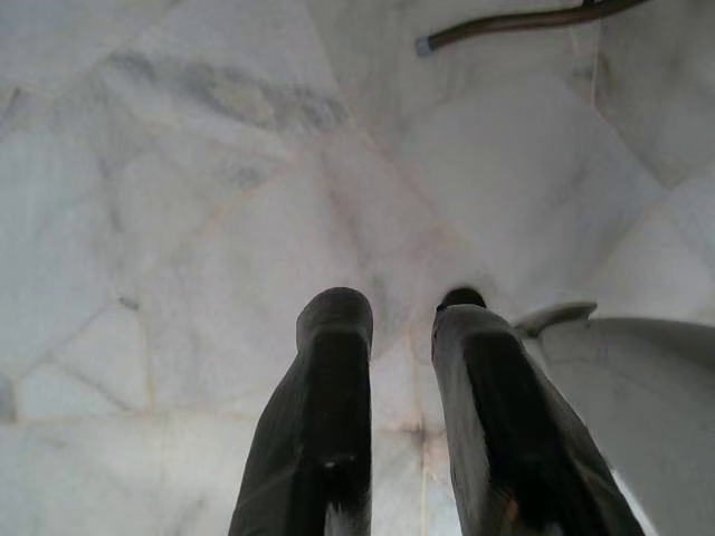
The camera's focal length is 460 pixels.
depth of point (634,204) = 68.1 cm
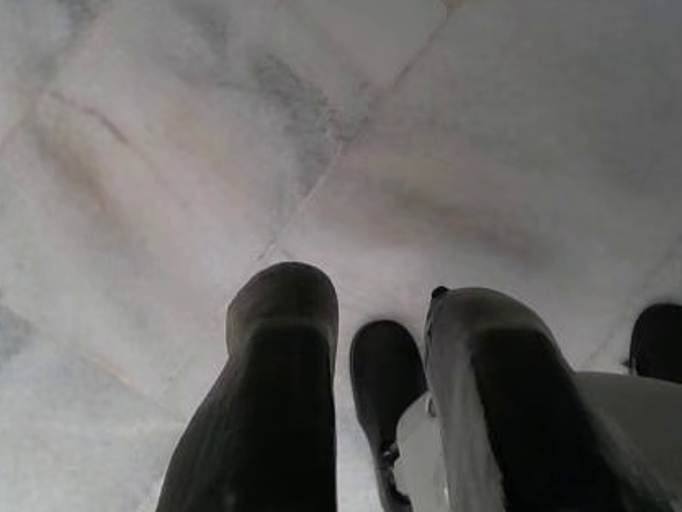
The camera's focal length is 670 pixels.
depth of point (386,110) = 67.8 cm
